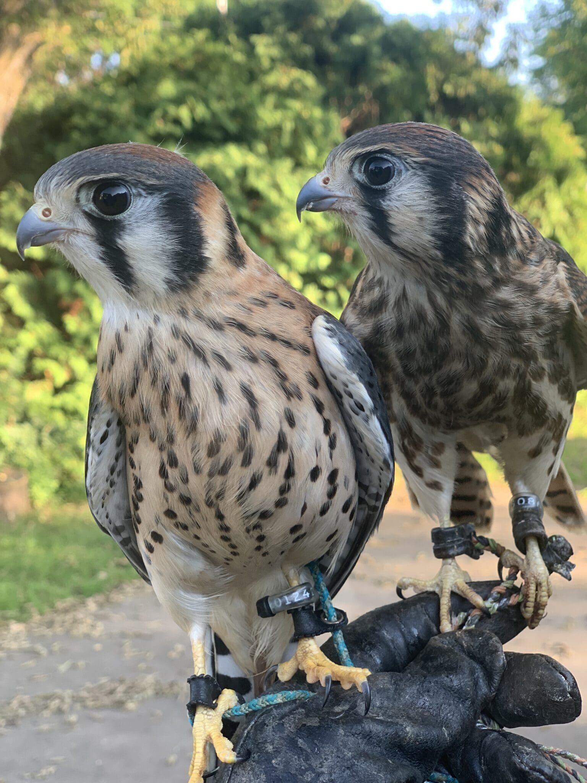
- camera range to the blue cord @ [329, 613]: 0.222 m
